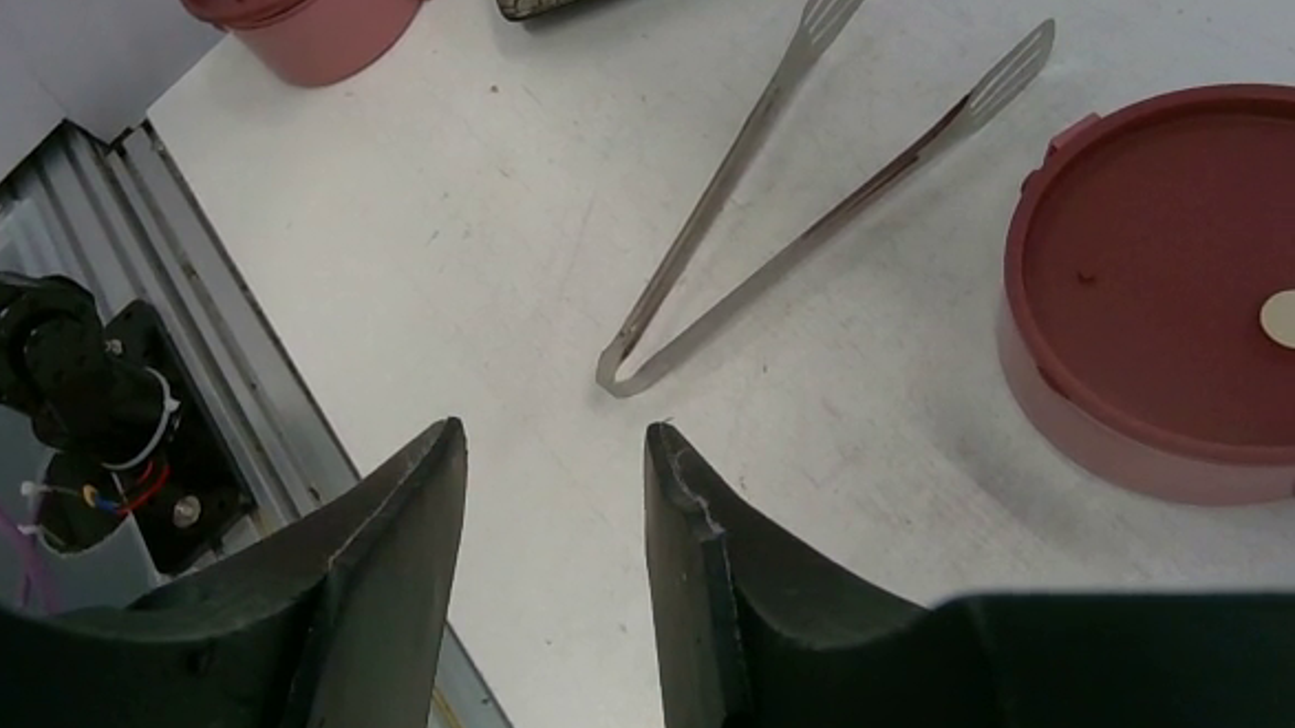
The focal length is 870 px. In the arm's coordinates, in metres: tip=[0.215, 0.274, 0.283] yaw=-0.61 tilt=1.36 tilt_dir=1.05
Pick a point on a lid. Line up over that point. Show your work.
Lid: pixel (1150, 250)
Going straight down, the gripper lands at: (795, 641)
Offset right in the picture ≈ 0.154 m
Offset up in the picture ≈ 0.124 m
Picture right, in the arm's axes = (cos(yaw), sin(yaw)) = (cos(-0.61), sin(-0.61)) = (0.820, -0.573)
Picture up, in the arm's axes = (-sin(yaw), cos(yaw)) = (0.573, 0.820)
Move = offset right * picture right + offset up * picture up = 0.154 * (0.820, -0.573) + 0.124 * (0.573, 0.820) = (0.197, 0.013) m
New position = tip + move = (0.215, 0.274) + (0.197, 0.013) = (0.412, 0.287) m
Distance to move = sqrt(0.197^2 + 0.013^2) = 0.197 m
Already lined up (within 0.02 m)? 0.197 >= 0.02, so no
